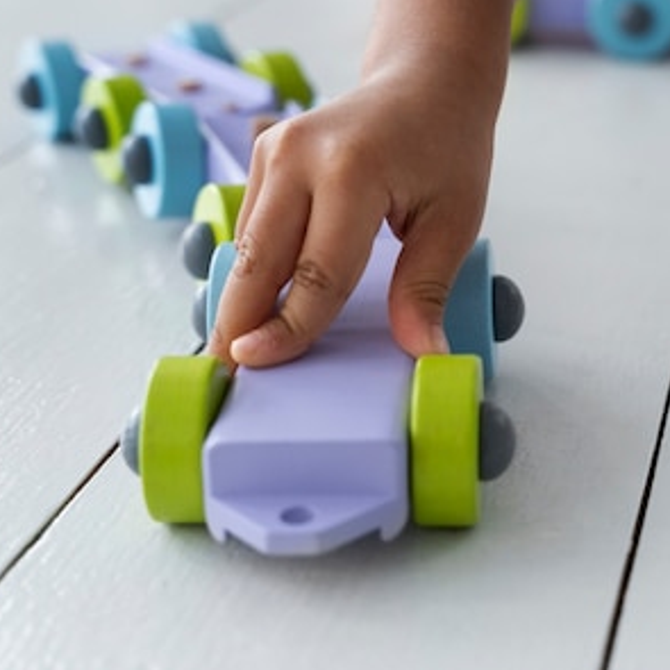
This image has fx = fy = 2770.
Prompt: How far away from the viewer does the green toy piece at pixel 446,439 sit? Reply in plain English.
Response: The camera is 680 millimeters from the green toy piece at pixel 446,439.

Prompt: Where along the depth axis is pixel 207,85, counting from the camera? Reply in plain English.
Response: Depth: 988 millimeters.

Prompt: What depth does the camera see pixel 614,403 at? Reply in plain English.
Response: Around 776 millimeters.

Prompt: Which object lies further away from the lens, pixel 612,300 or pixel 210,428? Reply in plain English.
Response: That's pixel 612,300.

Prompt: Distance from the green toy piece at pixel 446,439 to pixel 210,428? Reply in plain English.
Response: Best guess: 59 millimeters.

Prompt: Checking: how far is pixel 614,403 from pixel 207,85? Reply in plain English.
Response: roughly 276 millimeters

